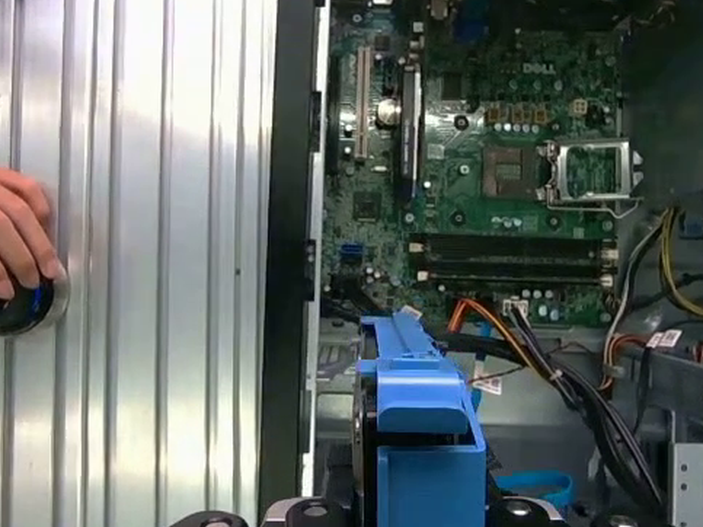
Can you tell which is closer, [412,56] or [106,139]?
[412,56]

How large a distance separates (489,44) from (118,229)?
1.082ft

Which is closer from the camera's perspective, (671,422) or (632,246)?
(671,422)

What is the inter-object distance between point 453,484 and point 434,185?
352mm

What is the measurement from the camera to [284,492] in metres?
0.286

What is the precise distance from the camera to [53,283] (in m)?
0.446

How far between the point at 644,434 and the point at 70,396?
17.75 inches

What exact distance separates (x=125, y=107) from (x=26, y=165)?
9.1 cm

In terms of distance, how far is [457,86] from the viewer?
1.465ft

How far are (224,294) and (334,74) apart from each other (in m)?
0.192

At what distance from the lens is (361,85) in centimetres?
43.4

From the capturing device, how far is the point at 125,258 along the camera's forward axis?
464mm

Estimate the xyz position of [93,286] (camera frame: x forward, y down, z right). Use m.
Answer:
(0.464, 0.018, -0.204)

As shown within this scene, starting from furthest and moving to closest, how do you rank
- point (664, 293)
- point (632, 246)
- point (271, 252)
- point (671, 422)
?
point (632, 246) > point (664, 293) > point (671, 422) > point (271, 252)

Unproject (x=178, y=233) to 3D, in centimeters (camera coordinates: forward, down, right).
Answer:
(46.4, -2.4, -13.8)

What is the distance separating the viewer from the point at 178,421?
1.514 ft

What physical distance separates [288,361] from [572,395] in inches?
8.21

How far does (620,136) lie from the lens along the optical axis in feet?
1.475

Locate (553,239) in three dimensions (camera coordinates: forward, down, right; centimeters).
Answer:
(44.0, -1.9, 15.6)

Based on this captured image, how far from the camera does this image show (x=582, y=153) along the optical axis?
445 millimetres

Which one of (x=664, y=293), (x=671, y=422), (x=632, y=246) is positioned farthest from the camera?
(x=632, y=246)

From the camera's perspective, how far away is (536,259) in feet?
1.441

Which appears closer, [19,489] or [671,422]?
[671,422]
